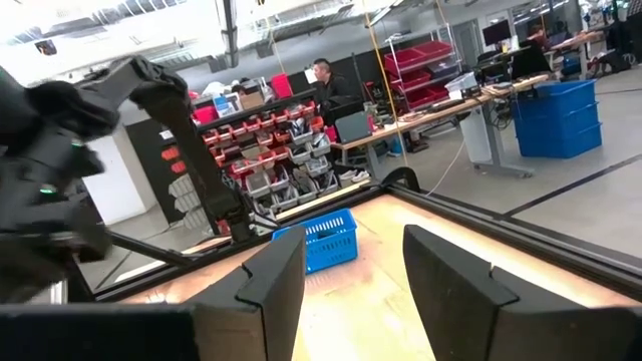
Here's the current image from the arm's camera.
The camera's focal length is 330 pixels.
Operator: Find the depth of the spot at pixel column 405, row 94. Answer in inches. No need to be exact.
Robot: 190
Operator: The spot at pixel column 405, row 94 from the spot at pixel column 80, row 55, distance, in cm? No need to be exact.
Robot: 428
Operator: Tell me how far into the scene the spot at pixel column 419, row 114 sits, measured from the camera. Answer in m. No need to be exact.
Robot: 2.62
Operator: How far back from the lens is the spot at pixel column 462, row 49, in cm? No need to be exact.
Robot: 486
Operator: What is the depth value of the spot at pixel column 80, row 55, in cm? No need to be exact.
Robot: 387
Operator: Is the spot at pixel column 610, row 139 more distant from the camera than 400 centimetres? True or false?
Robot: false
